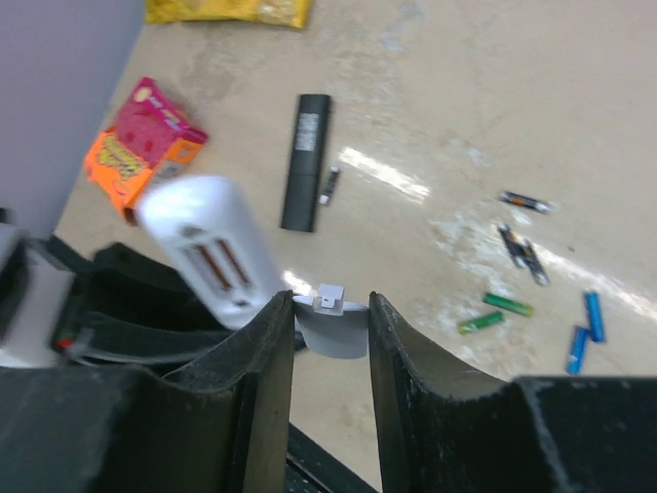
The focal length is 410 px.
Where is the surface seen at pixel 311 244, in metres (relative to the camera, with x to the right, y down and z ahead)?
(-0.028, -0.009, 0.451)

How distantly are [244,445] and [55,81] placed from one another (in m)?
0.641

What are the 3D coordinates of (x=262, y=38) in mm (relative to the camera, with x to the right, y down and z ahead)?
(-90, -259, 484)

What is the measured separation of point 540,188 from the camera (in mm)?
373

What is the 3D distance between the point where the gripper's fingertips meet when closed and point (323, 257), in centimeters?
29.6

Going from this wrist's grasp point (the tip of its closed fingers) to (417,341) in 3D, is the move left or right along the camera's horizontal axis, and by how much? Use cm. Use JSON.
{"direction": "right", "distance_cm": 2.1}

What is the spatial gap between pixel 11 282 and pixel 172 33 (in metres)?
0.475

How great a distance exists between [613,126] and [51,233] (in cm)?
74.4

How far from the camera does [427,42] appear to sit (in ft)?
1.362

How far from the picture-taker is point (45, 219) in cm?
60.6

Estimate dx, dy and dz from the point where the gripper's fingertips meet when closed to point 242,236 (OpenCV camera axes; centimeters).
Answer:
(-4.1, -2.5, 3.4)

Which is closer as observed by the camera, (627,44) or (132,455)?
(132,455)

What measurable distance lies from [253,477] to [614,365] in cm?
38.0

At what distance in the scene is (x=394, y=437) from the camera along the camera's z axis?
7.5 cm

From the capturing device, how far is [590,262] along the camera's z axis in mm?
356

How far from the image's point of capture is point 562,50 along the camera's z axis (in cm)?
37.2

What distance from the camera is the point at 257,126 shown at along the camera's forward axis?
481 mm

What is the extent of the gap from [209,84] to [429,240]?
1.112ft

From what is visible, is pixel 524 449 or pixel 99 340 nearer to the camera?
pixel 524 449

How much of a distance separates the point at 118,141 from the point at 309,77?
0.254 metres

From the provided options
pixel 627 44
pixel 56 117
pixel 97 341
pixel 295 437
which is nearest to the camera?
pixel 97 341

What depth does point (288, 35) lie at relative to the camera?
0.472 meters

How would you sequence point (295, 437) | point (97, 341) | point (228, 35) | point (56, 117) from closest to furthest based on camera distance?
point (97, 341) → point (295, 437) → point (228, 35) → point (56, 117)

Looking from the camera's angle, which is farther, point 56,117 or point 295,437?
point 56,117

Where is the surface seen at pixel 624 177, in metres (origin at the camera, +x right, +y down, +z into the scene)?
(0.252, -0.066, 0.350)

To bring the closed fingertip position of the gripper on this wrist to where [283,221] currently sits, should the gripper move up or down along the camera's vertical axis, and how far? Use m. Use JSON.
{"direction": "up", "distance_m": 0.053}

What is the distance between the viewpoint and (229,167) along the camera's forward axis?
493 mm
